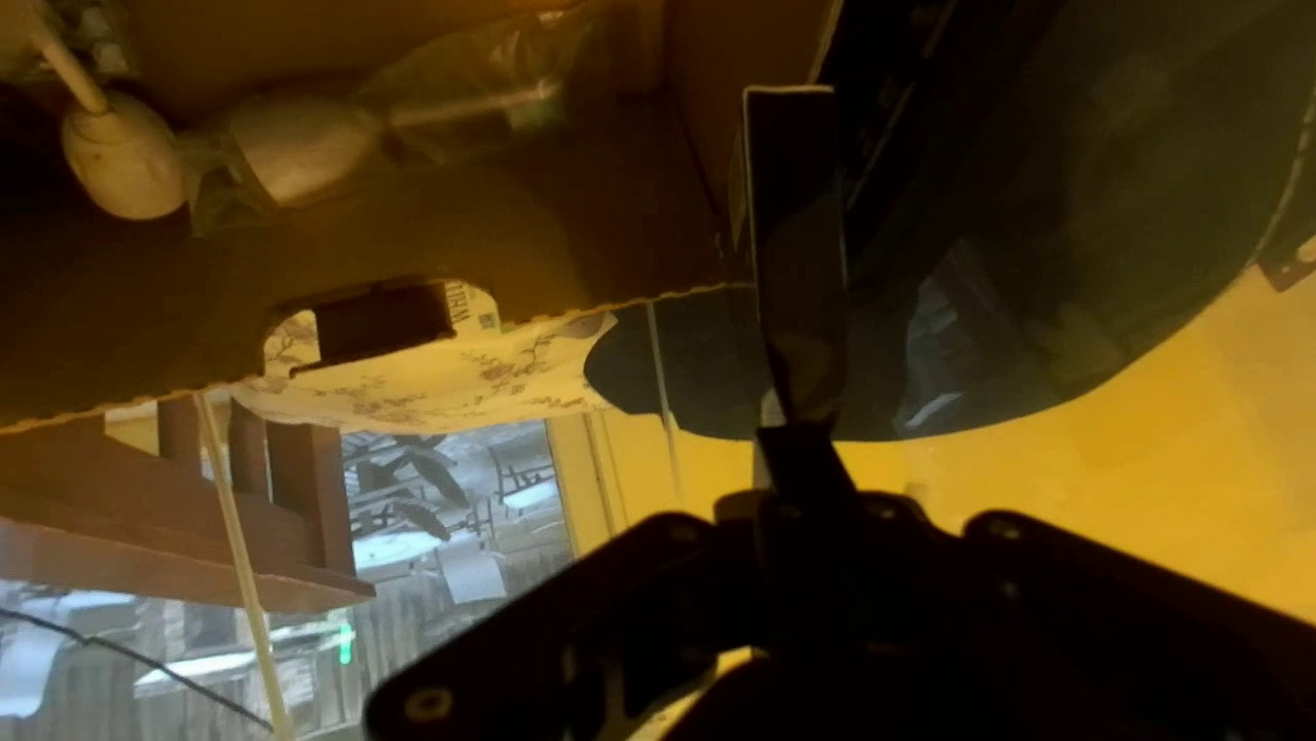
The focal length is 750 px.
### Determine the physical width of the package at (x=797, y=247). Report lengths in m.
0.020

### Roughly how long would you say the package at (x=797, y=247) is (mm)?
73

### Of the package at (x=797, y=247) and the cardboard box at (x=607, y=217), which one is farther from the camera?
cardboard box

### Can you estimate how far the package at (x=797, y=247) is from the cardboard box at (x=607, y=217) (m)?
0.158

